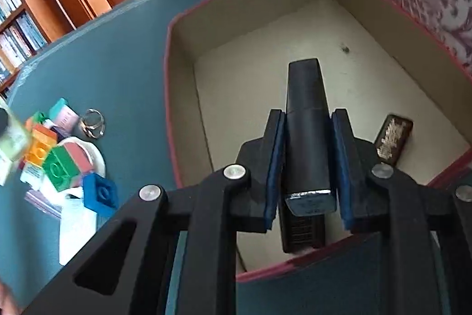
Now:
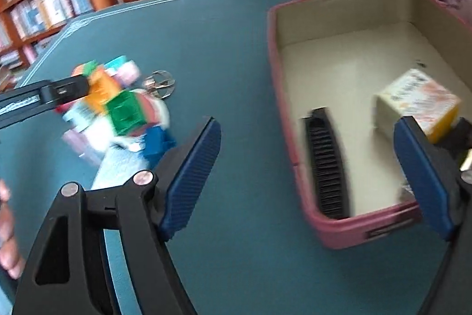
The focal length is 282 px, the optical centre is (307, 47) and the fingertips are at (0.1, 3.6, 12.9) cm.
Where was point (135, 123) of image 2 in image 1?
[71, 175]
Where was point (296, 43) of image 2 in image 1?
[209, 50]
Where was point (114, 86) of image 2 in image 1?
[51, 140]
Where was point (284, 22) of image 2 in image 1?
[186, 35]
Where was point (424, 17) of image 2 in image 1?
out of view
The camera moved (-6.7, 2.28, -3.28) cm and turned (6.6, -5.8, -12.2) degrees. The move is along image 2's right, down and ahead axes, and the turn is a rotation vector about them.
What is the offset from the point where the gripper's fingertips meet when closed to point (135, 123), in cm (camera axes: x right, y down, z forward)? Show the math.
In image 1: (71, 175)
Lens distortion: too large to triangulate
Estimated depth ≈ 19.8 cm
Right of the camera ≈ -14.4 cm
Down from the camera ≈ 6.4 cm
From the fingertips = (right, down, depth) - fingertips = (-14.4, 6.4, 19.8) - (0.1, 3.6, 12.9) = (-14.5, 2.8, 6.9) cm
If I closed now, would that point be between the fingertips? no
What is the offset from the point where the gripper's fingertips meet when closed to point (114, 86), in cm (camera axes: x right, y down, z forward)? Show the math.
In image 1: (51, 140)
Lens distortion: too large to triangulate
Estimated depth ≈ 23.1 cm
Right of the camera ≈ -19.3 cm
Down from the camera ≈ 4.0 cm
From the fingertips = (right, down, depth) - fingertips = (-19.3, 4.0, 23.1) - (0.1, 3.6, 12.9) = (-19.4, 0.4, 10.2) cm
If I closed now, would that point be between the fingertips? no
